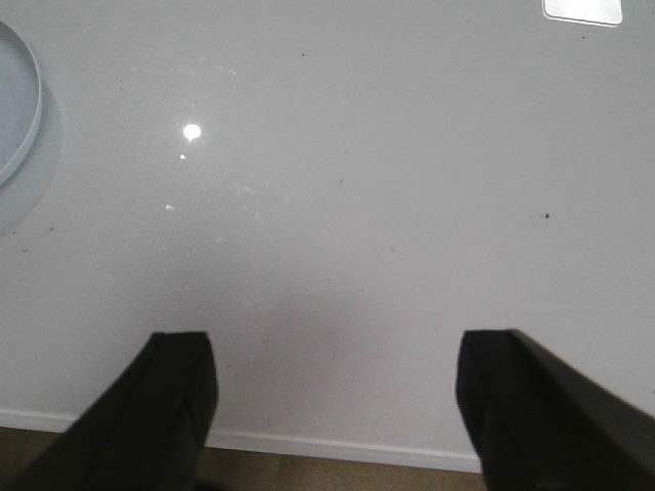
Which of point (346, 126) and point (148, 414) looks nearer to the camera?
point (148, 414)

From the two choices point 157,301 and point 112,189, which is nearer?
point 157,301

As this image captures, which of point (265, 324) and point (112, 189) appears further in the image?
point (112, 189)

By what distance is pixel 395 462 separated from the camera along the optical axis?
0.985 feet

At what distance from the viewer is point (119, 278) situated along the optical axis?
32.9 cm

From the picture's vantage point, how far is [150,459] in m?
0.074

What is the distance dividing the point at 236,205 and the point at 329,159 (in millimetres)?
75

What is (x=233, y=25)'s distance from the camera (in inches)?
16.07

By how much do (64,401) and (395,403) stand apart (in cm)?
19.8

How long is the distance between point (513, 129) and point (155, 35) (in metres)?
0.289

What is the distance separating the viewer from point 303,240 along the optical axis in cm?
34.6

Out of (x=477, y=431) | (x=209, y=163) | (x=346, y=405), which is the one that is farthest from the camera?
(x=209, y=163)

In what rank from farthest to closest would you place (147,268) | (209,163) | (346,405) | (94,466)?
(209,163) > (147,268) > (346,405) > (94,466)

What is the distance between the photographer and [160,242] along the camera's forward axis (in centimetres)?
34.0

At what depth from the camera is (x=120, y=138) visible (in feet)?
1.199

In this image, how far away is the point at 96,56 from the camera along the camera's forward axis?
389mm

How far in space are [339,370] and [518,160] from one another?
0.206 meters

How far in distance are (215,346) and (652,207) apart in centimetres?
32.7

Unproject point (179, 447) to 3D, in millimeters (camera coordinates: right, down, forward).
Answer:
(-24, 35, 84)

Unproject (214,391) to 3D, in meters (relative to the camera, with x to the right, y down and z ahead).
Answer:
(-0.023, 0.033, 0.107)

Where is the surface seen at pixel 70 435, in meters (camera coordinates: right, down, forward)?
(-0.039, 0.031, 0.078)

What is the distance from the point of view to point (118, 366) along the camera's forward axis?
1.014 ft

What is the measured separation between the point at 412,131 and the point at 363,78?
59 millimetres
